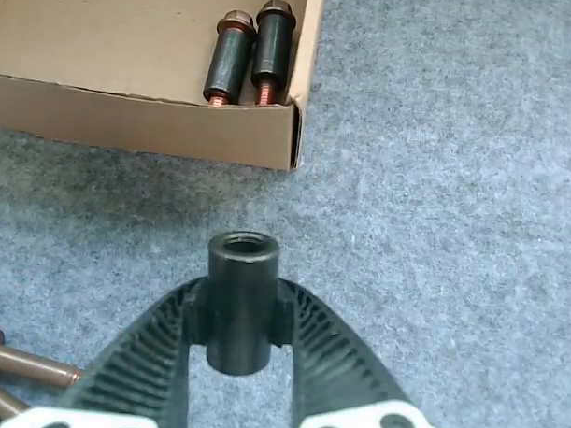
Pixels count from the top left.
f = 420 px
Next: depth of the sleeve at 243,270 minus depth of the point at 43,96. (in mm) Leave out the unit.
-57

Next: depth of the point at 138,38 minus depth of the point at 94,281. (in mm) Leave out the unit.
36

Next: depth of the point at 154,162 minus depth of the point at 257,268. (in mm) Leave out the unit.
109

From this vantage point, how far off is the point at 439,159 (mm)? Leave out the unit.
211

